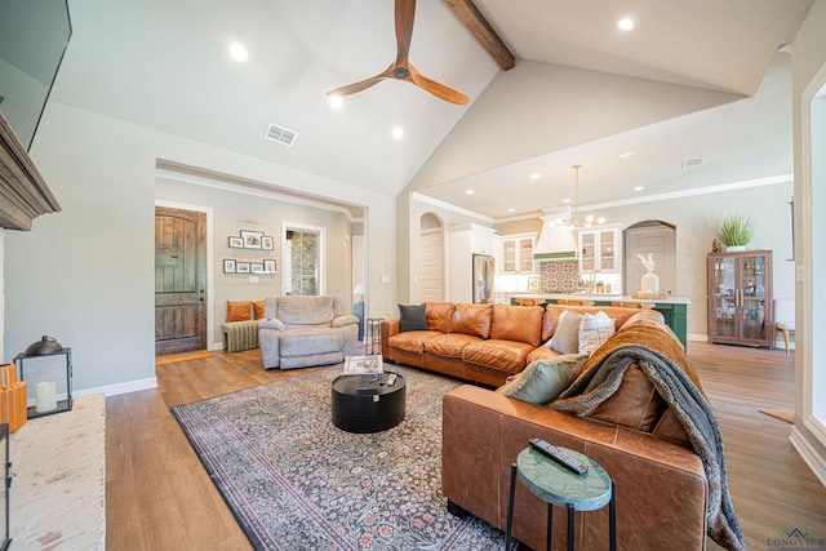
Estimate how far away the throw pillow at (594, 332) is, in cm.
254.7
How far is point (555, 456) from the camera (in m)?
0.940
